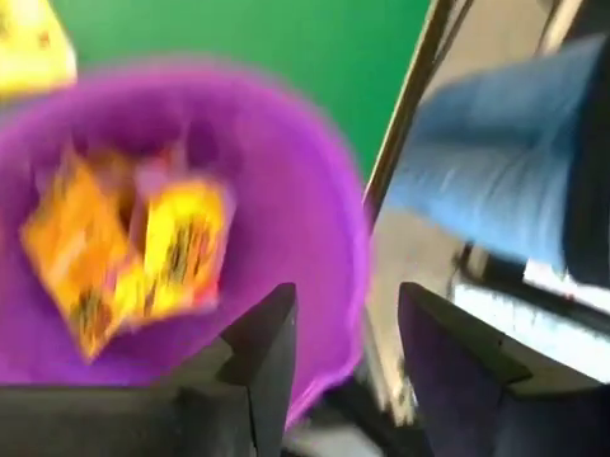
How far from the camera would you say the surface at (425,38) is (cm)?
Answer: The camera is 36.2 cm from the surface at (425,38).
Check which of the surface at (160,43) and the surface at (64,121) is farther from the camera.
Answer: My answer is the surface at (160,43).
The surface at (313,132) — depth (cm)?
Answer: It's 16.5 cm away.
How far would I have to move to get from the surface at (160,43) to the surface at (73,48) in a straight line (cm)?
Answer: Somewhere around 4.7 cm.
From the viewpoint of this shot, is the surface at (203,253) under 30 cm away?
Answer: Yes.
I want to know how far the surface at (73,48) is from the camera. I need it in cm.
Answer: I'd say 22.4 cm.
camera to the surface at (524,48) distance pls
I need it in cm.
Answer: 179.7 cm, roughly.
